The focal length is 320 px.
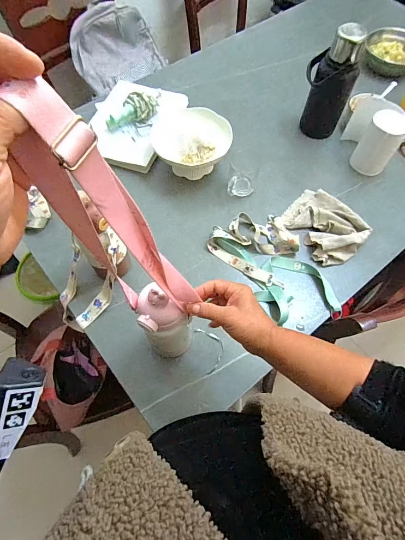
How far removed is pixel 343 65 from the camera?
0.716 meters

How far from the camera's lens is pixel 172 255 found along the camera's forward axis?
0.717 metres

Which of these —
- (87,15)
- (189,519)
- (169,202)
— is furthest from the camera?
(87,15)

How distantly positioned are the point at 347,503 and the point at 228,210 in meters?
0.683

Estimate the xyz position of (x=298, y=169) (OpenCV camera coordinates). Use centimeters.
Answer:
(24.8, -25.7, 83.0)

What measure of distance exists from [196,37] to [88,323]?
1408 millimetres

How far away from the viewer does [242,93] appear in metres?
0.937

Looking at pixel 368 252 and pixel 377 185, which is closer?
pixel 368 252

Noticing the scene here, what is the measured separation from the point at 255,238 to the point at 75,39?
103.6 cm

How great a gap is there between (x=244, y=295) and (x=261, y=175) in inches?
18.96

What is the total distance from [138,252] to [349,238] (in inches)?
20.97

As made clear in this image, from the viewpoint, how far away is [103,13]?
44.83 inches

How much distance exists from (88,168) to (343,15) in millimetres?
1306

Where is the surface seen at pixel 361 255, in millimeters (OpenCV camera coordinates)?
(353, -31, 712)

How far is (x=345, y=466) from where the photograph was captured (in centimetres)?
20.5

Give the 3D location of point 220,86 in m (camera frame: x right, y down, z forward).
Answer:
(0.053, -0.532, 0.943)

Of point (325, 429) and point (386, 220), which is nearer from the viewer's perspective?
point (325, 429)

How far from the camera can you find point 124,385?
0.603 metres

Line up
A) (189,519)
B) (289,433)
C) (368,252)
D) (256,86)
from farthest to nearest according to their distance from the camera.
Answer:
(256,86), (368,252), (289,433), (189,519)

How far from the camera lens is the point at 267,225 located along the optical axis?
75.3 centimetres

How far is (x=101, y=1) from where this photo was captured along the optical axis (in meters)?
1.169

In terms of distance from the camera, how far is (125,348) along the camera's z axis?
0.615 meters

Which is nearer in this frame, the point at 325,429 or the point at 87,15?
the point at 325,429
